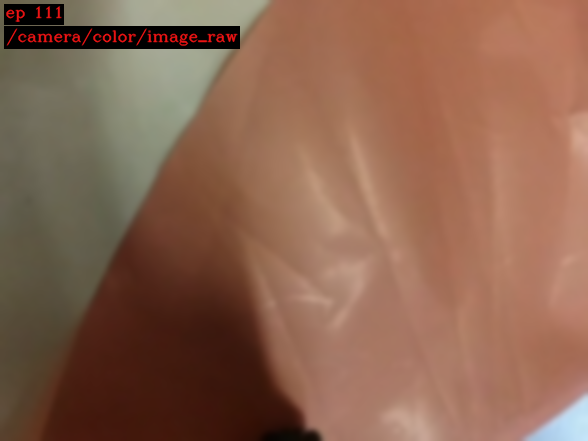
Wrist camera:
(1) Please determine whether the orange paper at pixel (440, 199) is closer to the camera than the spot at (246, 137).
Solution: no
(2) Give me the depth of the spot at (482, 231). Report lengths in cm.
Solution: 10.7 cm
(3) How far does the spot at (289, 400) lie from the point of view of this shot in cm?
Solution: 9.5 cm
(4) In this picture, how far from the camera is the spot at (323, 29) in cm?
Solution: 8.1 cm
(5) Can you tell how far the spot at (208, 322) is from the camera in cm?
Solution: 8.5 cm
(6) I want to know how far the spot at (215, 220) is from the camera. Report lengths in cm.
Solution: 8.0 cm
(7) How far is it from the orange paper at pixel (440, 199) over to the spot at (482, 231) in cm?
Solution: 1.8 cm
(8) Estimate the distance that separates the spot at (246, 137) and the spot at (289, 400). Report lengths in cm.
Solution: 5.8 cm
